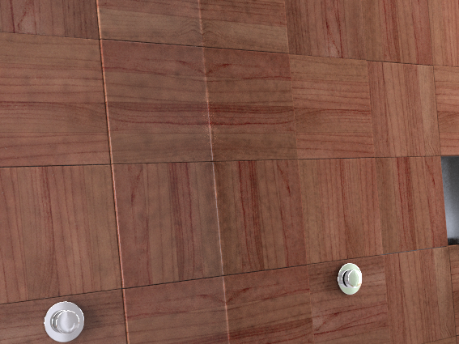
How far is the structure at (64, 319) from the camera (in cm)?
172.8
